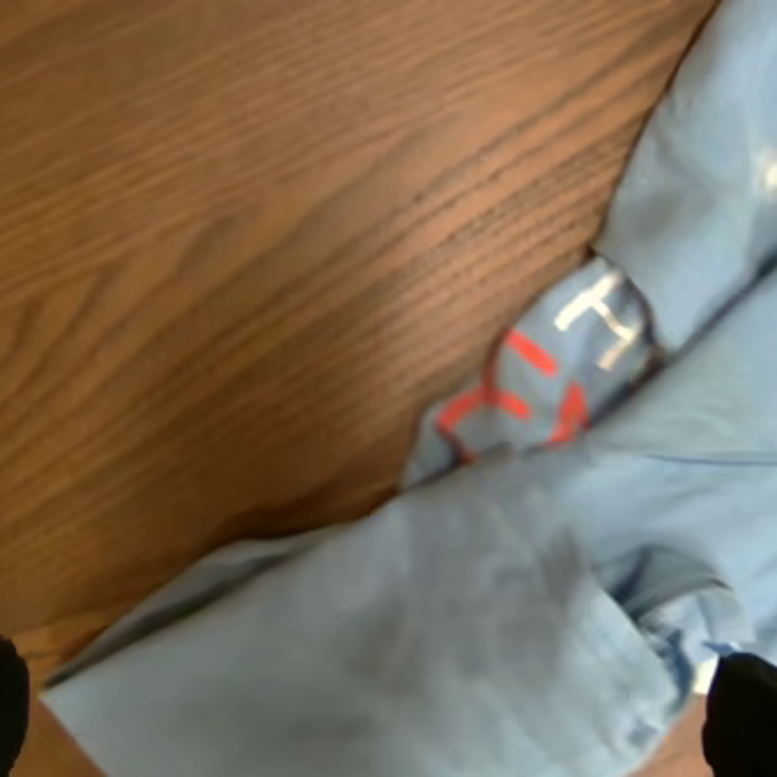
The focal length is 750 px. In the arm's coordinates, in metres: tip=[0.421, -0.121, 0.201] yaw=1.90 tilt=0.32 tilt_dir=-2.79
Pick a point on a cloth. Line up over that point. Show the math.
Cloth: at (419, 665)
Going straight down, the gripper lands at: (374, 432)
Error right in the picture ~ 0.019 m
Error up in the picture ~ -0.095 m
Picture right, in the arm's axes = (cos(yaw), sin(yaw)) = (cos(1.90), sin(1.90)) = (-0.323, 0.946)
Picture up, in the arm's axes = (-sin(yaw), cos(yaw)) = (-0.946, -0.323)
Move = error right * picture right + error up * picture up = 0.019 * (-0.323, 0.946) + (-0.095) * (-0.946, -0.323) = (0.084, 0.049) m
Target = tip + move = (0.421, -0.121) + (0.084, 0.049) = (0.505, -0.072) m
Length of the move = sqrt(0.084**2 + 0.049**2) = 0.097 m
Already lined up (within 0.02 m)? 0.097 >= 0.02, so no
